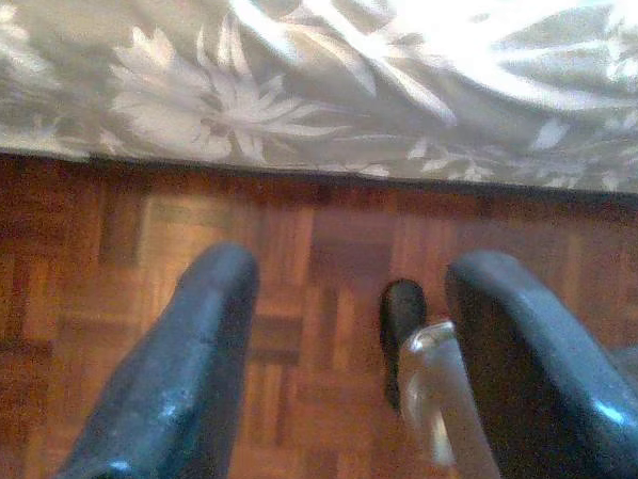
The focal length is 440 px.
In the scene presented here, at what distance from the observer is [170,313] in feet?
0.233

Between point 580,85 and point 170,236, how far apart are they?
0.582 m

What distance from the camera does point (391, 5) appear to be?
27.5 cm

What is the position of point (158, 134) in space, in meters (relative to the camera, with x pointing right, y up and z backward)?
(-0.152, 0.099, -0.413)

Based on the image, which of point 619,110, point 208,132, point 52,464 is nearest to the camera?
point 619,110

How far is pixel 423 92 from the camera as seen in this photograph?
31.5cm

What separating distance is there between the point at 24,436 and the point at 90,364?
0.505 feet

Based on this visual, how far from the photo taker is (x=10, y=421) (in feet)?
2.237

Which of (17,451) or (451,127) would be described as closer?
(451,127)

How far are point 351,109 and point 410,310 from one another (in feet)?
1.247

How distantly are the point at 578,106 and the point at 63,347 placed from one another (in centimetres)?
75.4

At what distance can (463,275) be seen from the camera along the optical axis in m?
0.096

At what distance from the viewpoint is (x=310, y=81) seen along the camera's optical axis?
31.5 centimetres

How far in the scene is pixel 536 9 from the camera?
27.3cm

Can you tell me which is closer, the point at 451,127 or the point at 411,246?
the point at 451,127

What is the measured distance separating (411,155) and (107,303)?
0.537 metres

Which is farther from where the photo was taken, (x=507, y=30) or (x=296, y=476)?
(x=296, y=476)

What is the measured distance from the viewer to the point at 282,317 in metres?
0.689

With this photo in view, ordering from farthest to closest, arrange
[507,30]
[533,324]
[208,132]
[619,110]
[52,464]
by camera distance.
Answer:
1. [52,464]
2. [208,132]
3. [619,110]
4. [507,30]
5. [533,324]

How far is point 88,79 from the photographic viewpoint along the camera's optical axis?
13.06 inches

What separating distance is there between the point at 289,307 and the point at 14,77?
1.529 ft

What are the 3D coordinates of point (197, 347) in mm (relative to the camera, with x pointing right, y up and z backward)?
(-18, -16, -63)

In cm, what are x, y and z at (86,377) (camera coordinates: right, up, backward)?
(-36.9, -21.9, -68.4)
